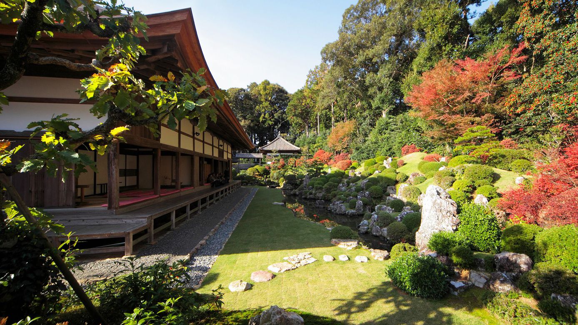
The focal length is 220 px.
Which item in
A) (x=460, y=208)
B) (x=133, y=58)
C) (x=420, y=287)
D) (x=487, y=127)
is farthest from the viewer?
(x=487, y=127)

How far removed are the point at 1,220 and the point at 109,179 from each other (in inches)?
165

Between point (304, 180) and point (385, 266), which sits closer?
point (385, 266)

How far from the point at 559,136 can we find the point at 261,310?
13.5m

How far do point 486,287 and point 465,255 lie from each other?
2.10 feet

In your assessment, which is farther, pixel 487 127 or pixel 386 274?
pixel 487 127

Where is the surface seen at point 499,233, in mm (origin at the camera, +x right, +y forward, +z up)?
(4587, 4855, -1546)

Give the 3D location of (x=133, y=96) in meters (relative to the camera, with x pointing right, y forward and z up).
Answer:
(-1.19, 1.71, 0.50)

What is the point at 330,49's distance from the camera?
85.8 ft

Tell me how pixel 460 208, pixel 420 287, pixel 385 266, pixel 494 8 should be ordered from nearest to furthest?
pixel 420 287 < pixel 385 266 < pixel 460 208 < pixel 494 8

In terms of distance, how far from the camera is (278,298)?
11.1 feet

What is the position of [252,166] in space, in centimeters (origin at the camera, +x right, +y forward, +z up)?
(-478, 2941, -52)

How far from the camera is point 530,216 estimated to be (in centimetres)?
534

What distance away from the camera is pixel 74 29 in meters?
1.66

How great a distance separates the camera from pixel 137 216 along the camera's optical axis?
4977 millimetres

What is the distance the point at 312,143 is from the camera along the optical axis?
117ft

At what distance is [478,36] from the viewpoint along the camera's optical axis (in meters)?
17.0

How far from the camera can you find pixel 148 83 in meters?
5.70

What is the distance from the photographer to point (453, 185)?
8.72 m

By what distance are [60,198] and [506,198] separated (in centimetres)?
1137

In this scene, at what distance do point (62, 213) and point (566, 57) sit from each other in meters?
18.9

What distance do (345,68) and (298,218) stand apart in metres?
22.6

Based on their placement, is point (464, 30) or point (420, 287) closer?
point (420, 287)
